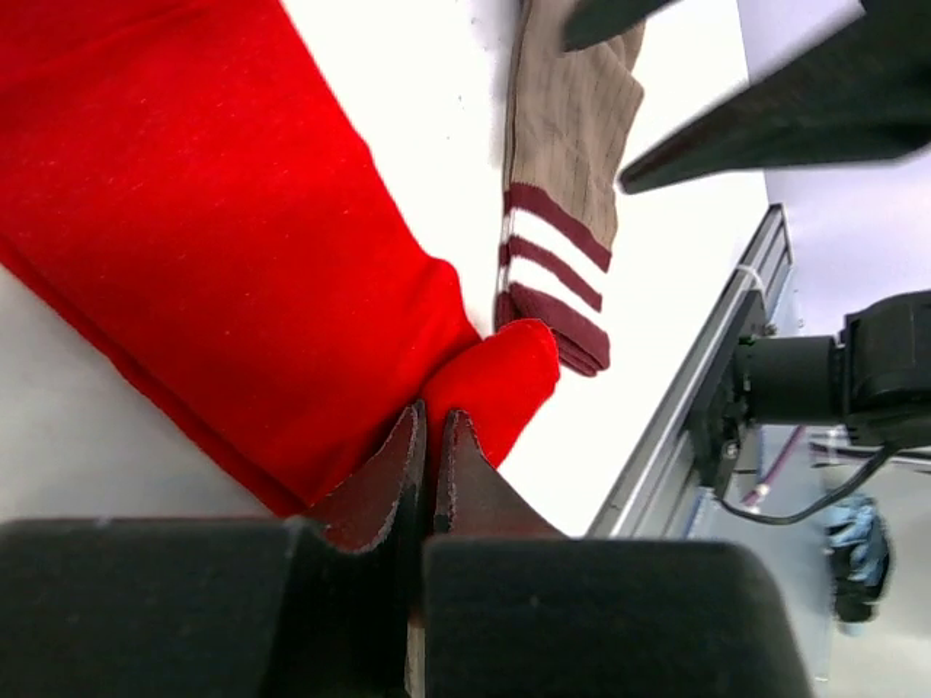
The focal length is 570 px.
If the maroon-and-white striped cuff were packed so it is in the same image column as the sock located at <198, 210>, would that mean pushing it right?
no
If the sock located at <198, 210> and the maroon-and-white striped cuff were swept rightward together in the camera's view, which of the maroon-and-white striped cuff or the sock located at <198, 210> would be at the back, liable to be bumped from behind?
the sock
